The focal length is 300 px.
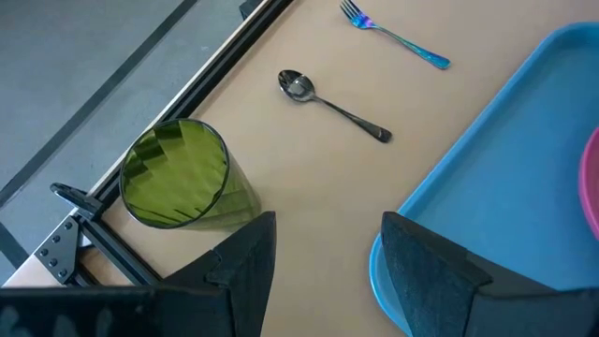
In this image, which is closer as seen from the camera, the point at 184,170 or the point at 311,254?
the point at 184,170

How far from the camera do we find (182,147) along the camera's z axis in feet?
0.93

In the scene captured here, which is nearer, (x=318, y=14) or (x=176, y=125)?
(x=176, y=125)

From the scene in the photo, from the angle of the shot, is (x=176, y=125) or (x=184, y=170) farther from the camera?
(x=184, y=170)

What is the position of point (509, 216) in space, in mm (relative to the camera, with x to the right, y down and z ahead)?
(235, 51, 340)

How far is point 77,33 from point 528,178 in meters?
2.37

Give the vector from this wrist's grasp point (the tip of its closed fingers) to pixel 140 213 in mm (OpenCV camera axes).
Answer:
(-140, 15, 133)

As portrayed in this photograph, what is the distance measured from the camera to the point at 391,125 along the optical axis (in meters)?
0.40

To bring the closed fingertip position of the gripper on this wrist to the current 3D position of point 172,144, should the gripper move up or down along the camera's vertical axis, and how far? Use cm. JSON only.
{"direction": "up", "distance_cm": 4.4}

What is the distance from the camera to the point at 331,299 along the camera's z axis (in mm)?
346

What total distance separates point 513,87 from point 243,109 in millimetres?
356

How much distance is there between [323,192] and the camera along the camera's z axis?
1.259 ft

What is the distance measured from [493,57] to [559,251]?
10.02 inches

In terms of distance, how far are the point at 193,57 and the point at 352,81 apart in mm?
1471

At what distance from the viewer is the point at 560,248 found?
12.78 inches

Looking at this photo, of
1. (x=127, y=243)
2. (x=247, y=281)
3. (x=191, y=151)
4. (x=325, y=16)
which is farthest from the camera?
(x=325, y=16)

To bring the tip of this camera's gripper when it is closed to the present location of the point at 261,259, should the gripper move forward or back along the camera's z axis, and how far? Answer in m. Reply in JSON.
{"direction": "back", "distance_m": 0.027}

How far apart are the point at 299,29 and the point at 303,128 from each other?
168 mm

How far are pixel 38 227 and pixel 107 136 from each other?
53.5cm

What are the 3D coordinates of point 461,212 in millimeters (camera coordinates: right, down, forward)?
(184, 48, 348)

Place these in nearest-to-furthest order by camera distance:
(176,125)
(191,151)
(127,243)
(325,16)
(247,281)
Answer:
(247,281) < (176,125) < (191,151) < (127,243) < (325,16)

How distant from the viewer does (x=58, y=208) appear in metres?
1.47

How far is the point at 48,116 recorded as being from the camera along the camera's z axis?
165.9 centimetres

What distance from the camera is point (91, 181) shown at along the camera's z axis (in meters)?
1.49

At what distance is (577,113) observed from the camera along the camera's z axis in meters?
0.36

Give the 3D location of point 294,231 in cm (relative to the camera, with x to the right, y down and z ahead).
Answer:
(-1.0, 7.4, 37.4)

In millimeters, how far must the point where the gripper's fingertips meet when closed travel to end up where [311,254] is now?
266
